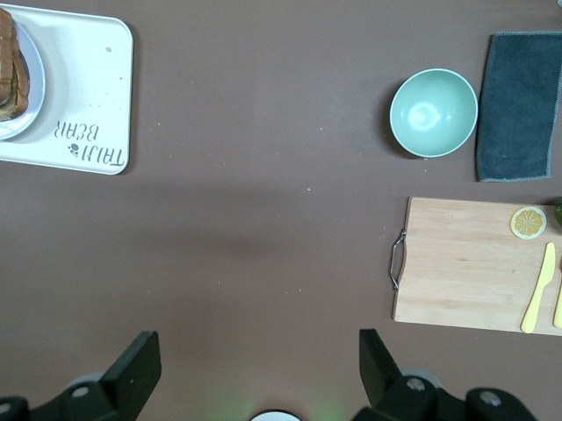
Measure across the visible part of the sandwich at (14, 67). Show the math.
Actual size ≈ 15.0 cm
Edge pixels: (14, 26), (14, 117)
Apparent size = 117 − 26 = 91 px
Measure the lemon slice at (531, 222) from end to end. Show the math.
Actual size ≈ 5.8 cm
Edge pixels: (510, 222), (545, 222)
Apparent size = 545 − 510 = 35 px
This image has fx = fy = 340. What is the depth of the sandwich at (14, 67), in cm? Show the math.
Depth = focal length × actual size / apparent size = 340 × 15.0 / 91 = 56.0 cm
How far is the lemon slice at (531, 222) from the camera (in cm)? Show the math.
Depth = focal length × actual size / apparent size = 340 × 5.8 / 35 = 56.3 cm
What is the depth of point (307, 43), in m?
0.563
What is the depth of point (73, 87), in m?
0.606
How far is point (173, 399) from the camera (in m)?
0.712
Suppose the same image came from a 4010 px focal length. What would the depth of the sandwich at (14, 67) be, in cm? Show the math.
Depth = focal length × actual size / apparent size = 4010 × 15.0 / 91 = 661.0 cm
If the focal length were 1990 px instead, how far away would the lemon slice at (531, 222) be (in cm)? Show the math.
Depth = focal length × actual size / apparent size = 1990 × 5.8 / 35 = 329.8 cm
